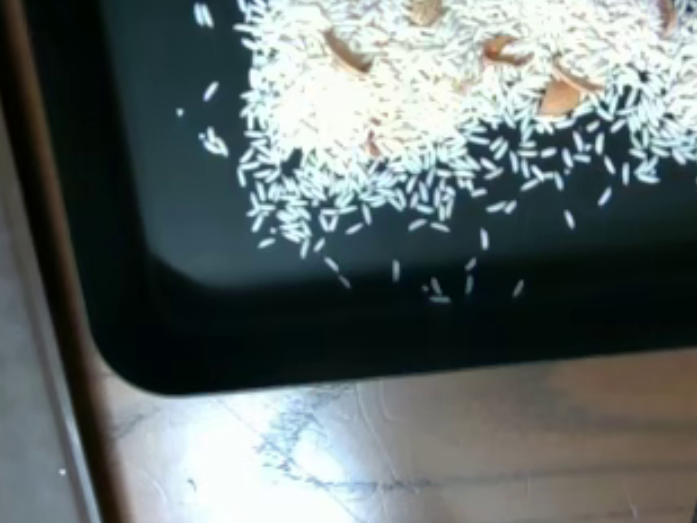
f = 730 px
please estimate depth for the spot at (55, 282)
Report lengths in centimeters.
=> I'd say 25.6 cm.
What is the distance between the camera and the spot at (226, 436)? Report lengths in centimeters.
=> Roughly 27.0 cm.
the camera and the spot at (452, 52) less than 50 cm apart?
=> Yes
